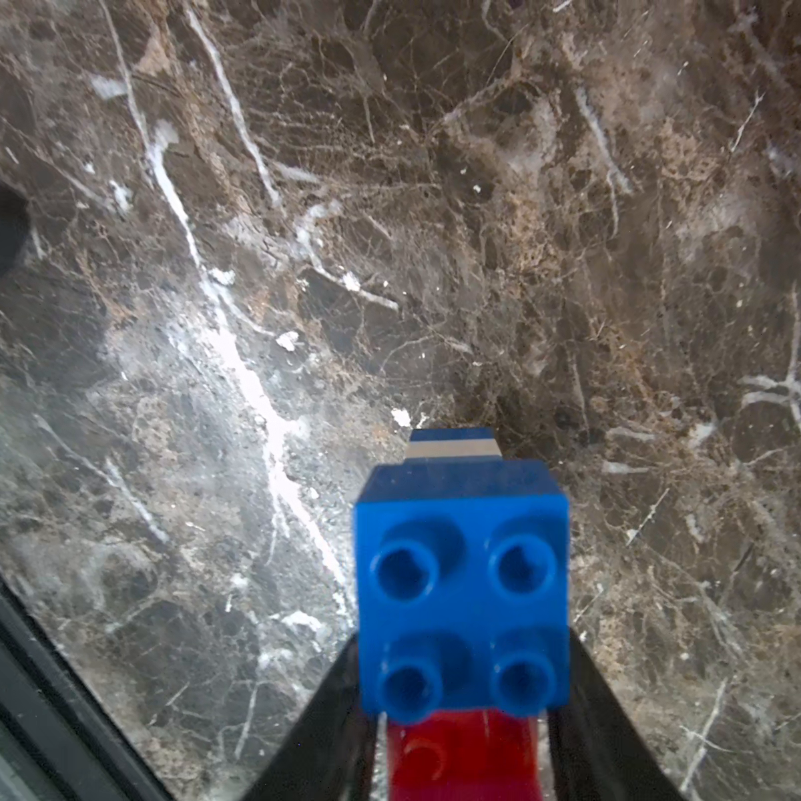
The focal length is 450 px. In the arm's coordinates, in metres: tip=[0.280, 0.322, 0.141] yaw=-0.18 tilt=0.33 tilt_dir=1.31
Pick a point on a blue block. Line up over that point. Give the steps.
Blue block: at (460, 596)
Going straight down, the gripper lands at: (463, 654)
Error right in the picture ≈ -0.001 m
Error up in the picture ≈ 0.028 m
Picture right, in the arm's axes = (cos(yaw), sin(yaw)) = (cos(-0.18), sin(-0.18)) = (0.984, -0.179)
Picture up, in the arm's axes = (-sin(yaw), cos(yaw)) = (0.179, 0.984)
Move = error right × picture right + error up × picture up = -0.001 × (0.984, -0.179) + 0.028 × (0.179, 0.984) = (0.004, 0.028) m
Target = tip + move = (0.280, 0.322) + (0.004, 0.028) = (0.284, 0.350) m
Length of the move = √(0.004² + 0.028²) = 0.028 m
Lined up before the move (within 0.02 m)? 0.028 ≥ 0.02, so no
